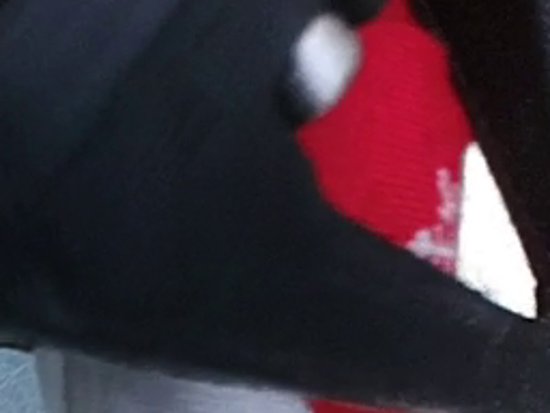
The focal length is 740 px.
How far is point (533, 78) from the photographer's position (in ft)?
0.214

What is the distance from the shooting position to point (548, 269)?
0.077 metres

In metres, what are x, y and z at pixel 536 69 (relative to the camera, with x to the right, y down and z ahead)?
(0.024, -0.013, 0.065)

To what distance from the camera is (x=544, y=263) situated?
7.8 centimetres

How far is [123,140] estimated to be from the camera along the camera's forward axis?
30 mm

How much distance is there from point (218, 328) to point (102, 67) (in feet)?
0.045

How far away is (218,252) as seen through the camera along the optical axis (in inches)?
1.37

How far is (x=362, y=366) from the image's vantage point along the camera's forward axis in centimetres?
4.5

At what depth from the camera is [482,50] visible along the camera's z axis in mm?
66

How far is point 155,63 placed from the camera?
3.1 centimetres

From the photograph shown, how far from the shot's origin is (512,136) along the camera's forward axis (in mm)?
70

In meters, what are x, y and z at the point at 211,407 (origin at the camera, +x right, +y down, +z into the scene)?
(-0.005, 0.016, 0.056)

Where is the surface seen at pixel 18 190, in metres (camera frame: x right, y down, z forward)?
(-0.010, -0.001, 0.027)
